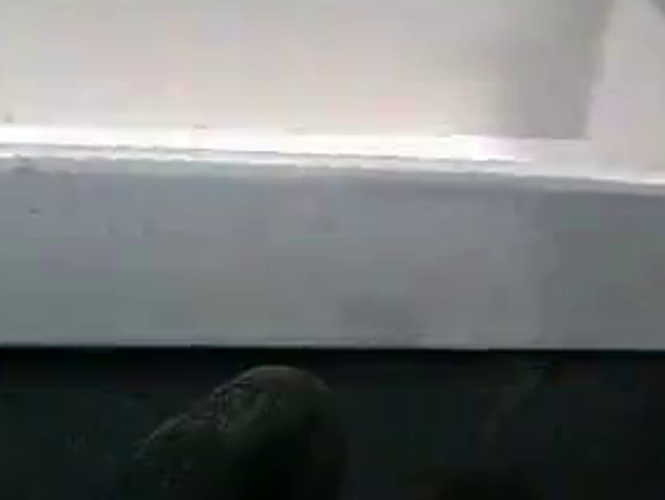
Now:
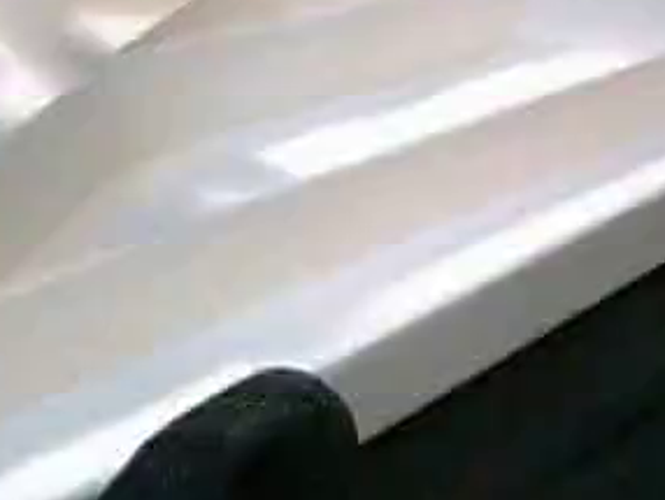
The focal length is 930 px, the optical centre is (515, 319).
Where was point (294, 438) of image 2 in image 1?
on the gripper
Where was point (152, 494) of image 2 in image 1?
on the gripper
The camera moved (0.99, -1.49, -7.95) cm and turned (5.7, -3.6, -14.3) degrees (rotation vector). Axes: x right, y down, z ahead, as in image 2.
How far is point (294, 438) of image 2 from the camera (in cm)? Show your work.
Match in image 1: it moves with the camera, so can't triangulate
Depth ≈ 8.2 cm
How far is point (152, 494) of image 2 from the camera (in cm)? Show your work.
Match in image 1: it moves with the camera, so can't triangulate
Depth ≈ 7.3 cm
